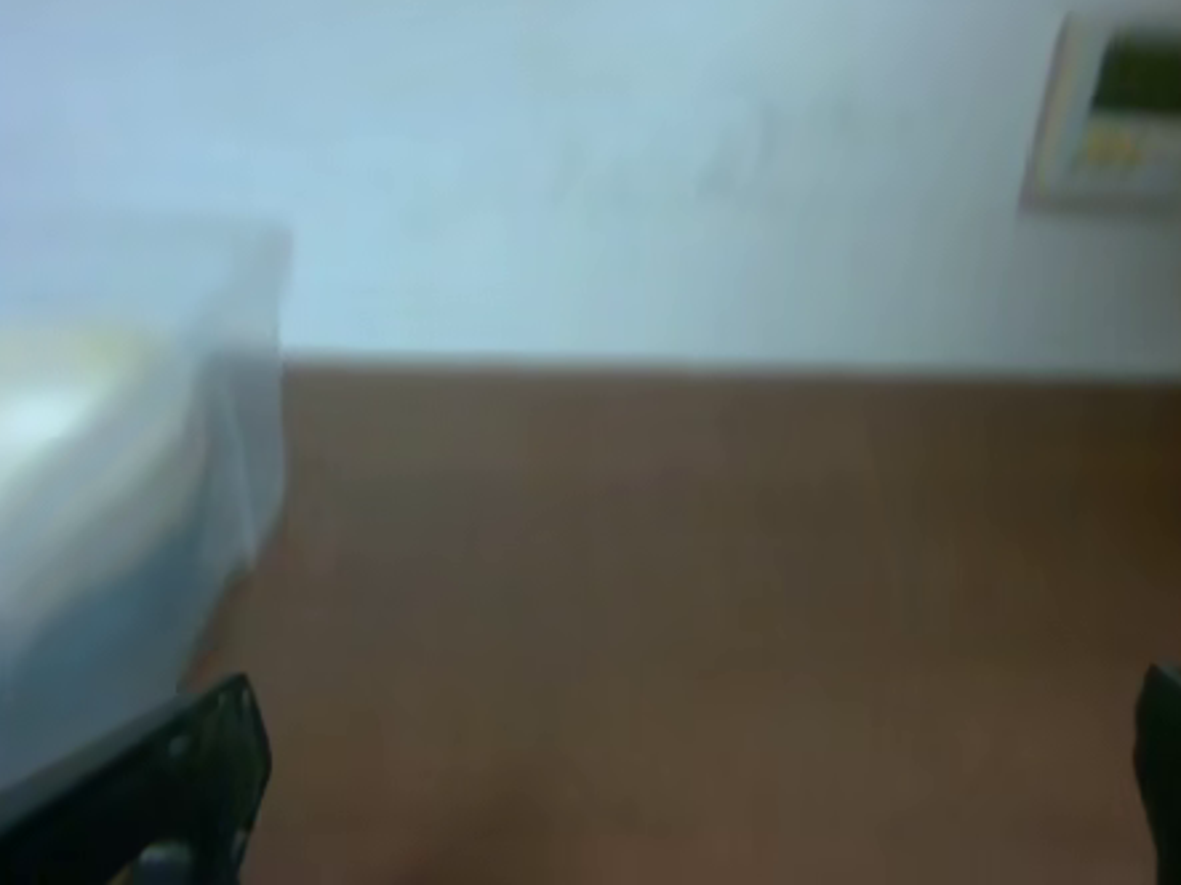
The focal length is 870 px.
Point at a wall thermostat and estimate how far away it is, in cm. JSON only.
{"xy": [1142, 70], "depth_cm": 58.6}
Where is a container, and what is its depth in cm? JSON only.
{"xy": [62, 449], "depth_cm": 23.4}
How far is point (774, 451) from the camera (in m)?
0.538
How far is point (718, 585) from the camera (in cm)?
41.5
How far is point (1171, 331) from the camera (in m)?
0.682
